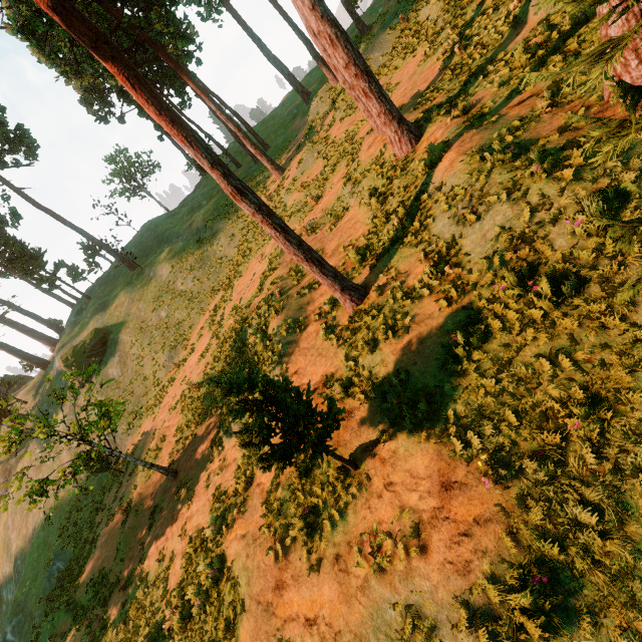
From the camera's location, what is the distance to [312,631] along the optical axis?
561 cm

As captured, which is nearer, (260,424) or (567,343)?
(567,343)

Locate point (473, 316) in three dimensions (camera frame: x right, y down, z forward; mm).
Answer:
(2971, -88, 6234)

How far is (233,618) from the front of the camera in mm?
7062

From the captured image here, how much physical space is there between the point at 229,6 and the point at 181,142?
3865 centimetres

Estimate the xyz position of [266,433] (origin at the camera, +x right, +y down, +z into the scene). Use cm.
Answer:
(-99, 204, 579)

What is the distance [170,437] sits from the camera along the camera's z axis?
64.5 feet

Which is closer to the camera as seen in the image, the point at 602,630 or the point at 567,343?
the point at 602,630

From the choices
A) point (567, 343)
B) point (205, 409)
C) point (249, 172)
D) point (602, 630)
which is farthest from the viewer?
point (249, 172)

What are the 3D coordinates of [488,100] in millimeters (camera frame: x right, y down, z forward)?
(5240, -6908, 10070)

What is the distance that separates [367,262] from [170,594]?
12.8 meters

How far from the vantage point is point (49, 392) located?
1537 inches

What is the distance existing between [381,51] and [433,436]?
92.9 ft

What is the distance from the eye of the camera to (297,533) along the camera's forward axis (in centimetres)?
685

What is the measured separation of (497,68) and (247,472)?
15.8m

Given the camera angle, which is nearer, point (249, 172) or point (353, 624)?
point (353, 624)

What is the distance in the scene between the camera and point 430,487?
528cm

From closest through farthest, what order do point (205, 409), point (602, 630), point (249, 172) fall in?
point (602, 630), point (205, 409), point (249, 172)

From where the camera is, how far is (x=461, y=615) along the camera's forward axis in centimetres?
419

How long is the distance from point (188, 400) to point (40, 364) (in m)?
44.5

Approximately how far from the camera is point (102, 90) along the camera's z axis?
4794 centimetres

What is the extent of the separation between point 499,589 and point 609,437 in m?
2.41

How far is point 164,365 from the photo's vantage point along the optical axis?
94.9 ft
